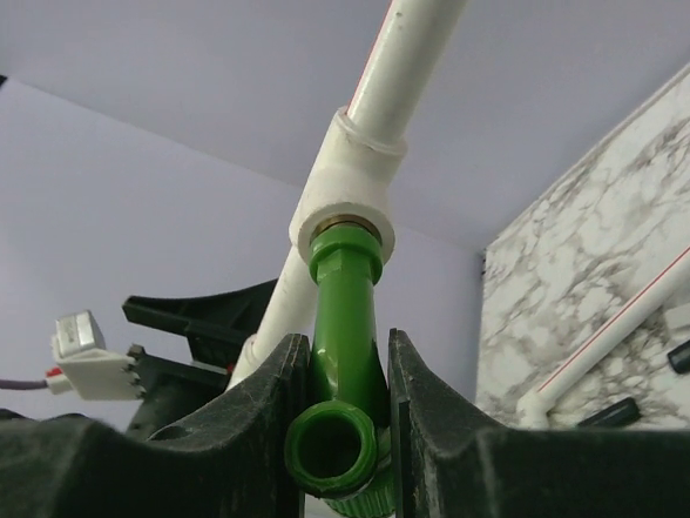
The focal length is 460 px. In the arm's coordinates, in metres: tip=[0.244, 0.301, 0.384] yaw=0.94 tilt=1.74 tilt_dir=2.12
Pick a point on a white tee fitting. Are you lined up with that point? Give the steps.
White tee fitting: pixel (346, 193)
Going straight down, the gripper lands: right of the image
Offset right in the image ≈ 0.038 m, after correcting for the viewing angle (in raw pixels, the point is left of the landing spot)
Offset up in the image ≈ 0.035 m
Image right, in the arm's axes = (cos(yaw), sin(yaw)) = (cos(0.94), sin(0.94)) = (0.590, 0.808)
Image up, in the arm's axes = (-sin(yaw), cos(yaw)) = (-0.808, 0.590)
Move = offset right * image right + offset up * image up = 0.038 * (0.590, 0.808) + 0.035 * (-0.808, 0.590) = (-0.006, 0.051) m
Target = tip + move = (0.244, 0.301) + (-0.006, 0.051) = (0.238, 0.352) m
Distance to move = sqrt((-0.006)^2 + 0.051^2) = 0.051 m
Lined up (within 0.02 m)? 0.051 >= 0.02, so no
